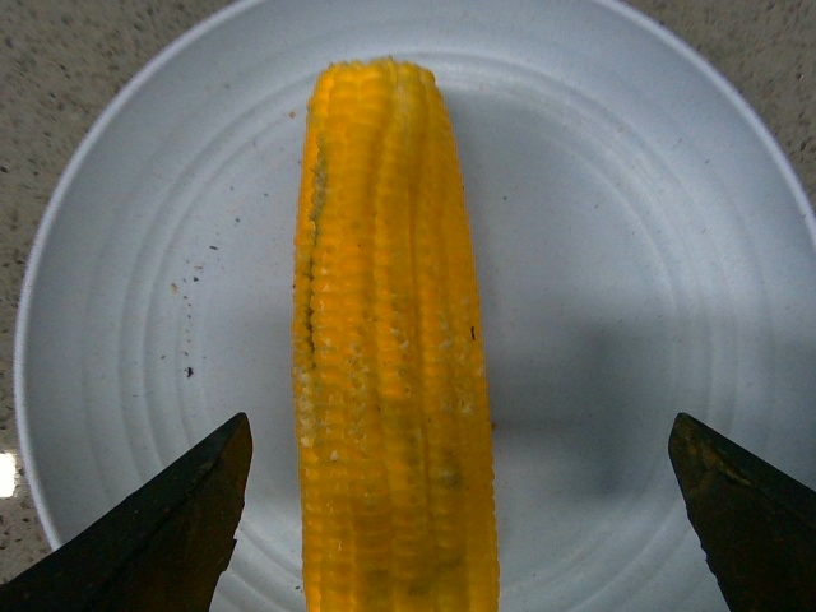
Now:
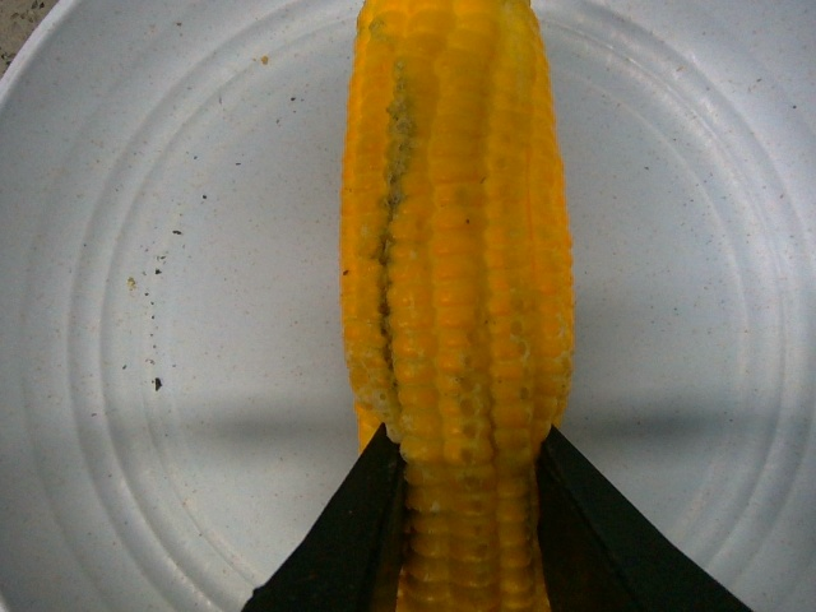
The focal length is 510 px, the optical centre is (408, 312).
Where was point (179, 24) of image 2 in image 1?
[227, 86]
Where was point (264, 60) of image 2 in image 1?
[291, 115]
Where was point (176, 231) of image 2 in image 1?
[213, 246]
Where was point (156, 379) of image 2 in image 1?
[188, 368]
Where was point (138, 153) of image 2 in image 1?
[187, 183]
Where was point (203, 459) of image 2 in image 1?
hidden
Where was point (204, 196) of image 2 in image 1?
[237, 220]
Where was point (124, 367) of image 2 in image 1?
[163, 357]
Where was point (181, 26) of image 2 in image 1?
[229, 88]
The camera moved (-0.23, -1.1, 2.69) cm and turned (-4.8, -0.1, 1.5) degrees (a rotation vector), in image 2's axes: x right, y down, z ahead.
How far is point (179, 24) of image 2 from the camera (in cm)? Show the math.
Match in image 1: (227, 86)
Lens distortion: small
Without the rotation = (227, 86) rotated by (4.8, 0.1, -1.5) degrees = (214, 38)
Disparity in x = 214 - 179 = 35 px
Pixels from centre = 214 - 408 = -194 px
Depth = (focal length × move right - pixels from centre × move ahead) / disparity = (510 × (-0.23) - (-194) × 2.69) / 35 = (-117.3 - (-521.86)) / 35 = 404.56 / 35 = 11.6 cm
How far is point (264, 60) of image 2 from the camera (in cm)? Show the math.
Match in image 1: (291, 115)
Lens distortion: small
Without the rotation = (291, 115) rotated by (4.8, 0.1, -1.5) degrees = (282, 68)
Disparity in x = 282 - 264 = 18 px
Pixels from centre = 282 - 408 = -126 px
Depth = (focal length × move right - pixels from centre × move ahead) / disparity = (510 × (-0.23) - (-126) × 2.69) / 18 = (-117.3 - (-338.94)) / 18 = 221.64 / 18 = 12.3 cm
